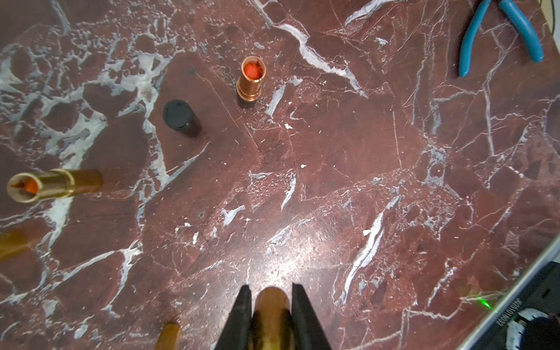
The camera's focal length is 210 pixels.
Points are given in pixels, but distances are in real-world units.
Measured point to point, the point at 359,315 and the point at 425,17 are 32.4cm apart.
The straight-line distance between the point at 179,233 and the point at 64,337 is 12.3cm.
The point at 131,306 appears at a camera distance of 18.6cm.
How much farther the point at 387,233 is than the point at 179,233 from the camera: 5.4cm.
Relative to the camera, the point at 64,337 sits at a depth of 17.4cm.
